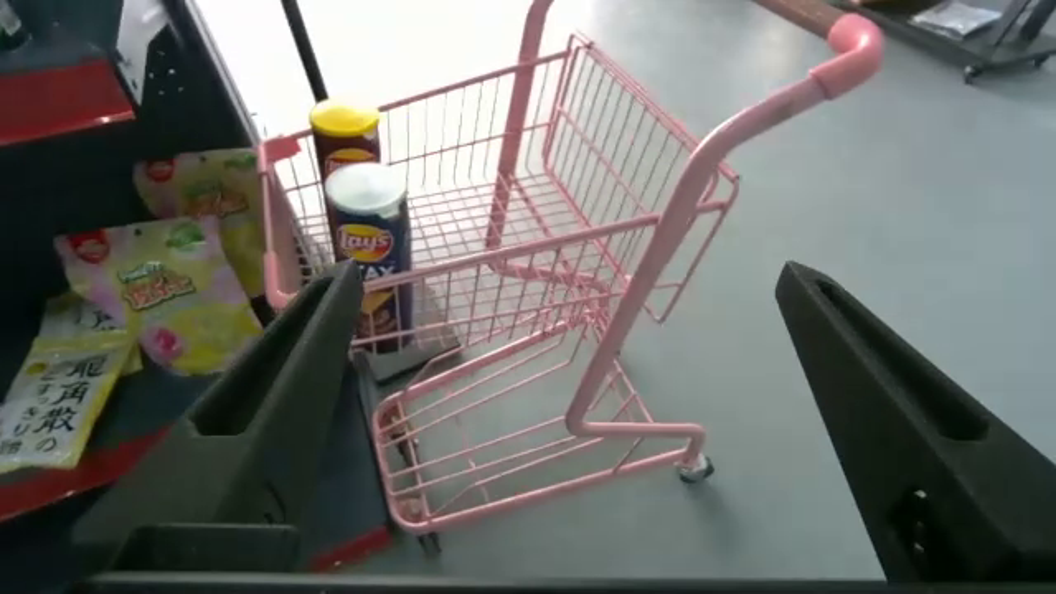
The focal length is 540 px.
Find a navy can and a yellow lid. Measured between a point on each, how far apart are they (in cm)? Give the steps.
Navy can: at (365, 188), depth ≈ 45.9 cm
Yellow lid: at (339, 121), depth ≈ 53.6 cm
Offset in the image plane ≈ 9.6 cm
Depth offset = 53.6 - 45.9 = 7.7 cm
Distance = √(offset in the image plane² + depth offset²) = √(9.6² + 7.7²) = 12.3 cm
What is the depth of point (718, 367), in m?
1.339
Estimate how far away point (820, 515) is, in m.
1.112
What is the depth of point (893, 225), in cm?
167.0
